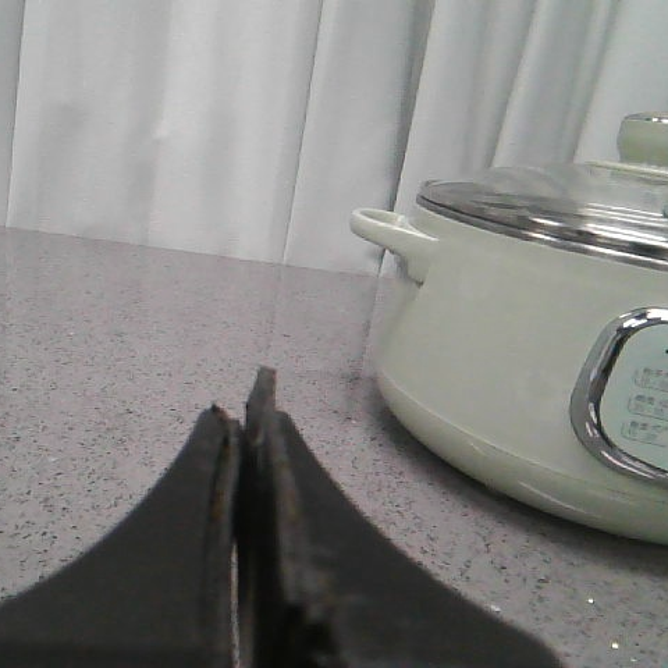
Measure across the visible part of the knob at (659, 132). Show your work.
Physical size ≈ 2.5 cm
Opposite edges: (654, 165), (663, 114)
Apparent size = √((663 − 654)² + (165 − 114)²) = 52 px
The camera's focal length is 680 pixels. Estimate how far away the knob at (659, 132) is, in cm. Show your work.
Distance from the camera = focal length × physical size ÷ apparent size = 680 × 2.5 ÷ 52 = 32.7 cm
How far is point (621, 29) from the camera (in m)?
0.72
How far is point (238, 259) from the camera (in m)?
0.79
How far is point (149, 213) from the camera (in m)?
0.78
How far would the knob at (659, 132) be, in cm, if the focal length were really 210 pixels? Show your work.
Distance from the camera = focal length × physical size ÷ apparent size = 210 × 2.5 ÷ 52 = 10.1 cm
